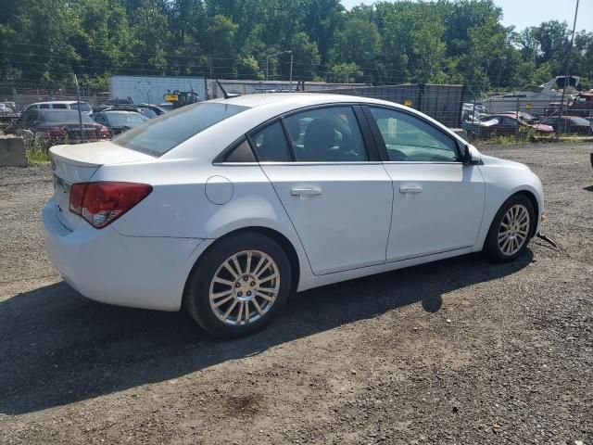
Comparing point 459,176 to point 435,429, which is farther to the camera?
point 459,176

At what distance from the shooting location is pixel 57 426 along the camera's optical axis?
2.56 metres

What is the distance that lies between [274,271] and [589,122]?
25.8m

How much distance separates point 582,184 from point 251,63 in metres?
71.8

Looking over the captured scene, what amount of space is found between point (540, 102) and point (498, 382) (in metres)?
35.2

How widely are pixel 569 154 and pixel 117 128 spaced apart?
45.5ft

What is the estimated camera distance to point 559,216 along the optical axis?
279 inches

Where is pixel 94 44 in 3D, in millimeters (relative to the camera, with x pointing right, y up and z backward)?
(-25953, 22865, -65062)

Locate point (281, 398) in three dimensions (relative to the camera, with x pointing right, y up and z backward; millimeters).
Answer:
(-86, -988, -2855)

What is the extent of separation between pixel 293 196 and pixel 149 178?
38.3 inches

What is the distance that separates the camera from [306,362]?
127 inches

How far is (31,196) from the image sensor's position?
7.99 m

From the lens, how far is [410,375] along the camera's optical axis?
10.1 ft

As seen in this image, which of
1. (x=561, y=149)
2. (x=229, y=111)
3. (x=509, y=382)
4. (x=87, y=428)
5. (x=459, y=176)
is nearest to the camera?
(x=87, y=428)

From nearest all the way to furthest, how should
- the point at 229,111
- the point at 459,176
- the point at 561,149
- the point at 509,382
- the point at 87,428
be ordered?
1. the point at 87,428
2. the point at 509,382
3. the point at 229,111
4. the point at 459,176
5. the point at 561,149

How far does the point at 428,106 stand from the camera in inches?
810

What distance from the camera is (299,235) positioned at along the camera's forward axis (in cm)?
356

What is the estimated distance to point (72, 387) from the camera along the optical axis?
289 centimetres

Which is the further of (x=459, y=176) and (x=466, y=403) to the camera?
(x=459, y=176)

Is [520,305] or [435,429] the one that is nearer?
[435,429]

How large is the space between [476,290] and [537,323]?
66 cm

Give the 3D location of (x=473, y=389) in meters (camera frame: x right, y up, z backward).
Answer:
(1.03, -0.97, -2.95)

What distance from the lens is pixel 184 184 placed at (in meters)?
3.15
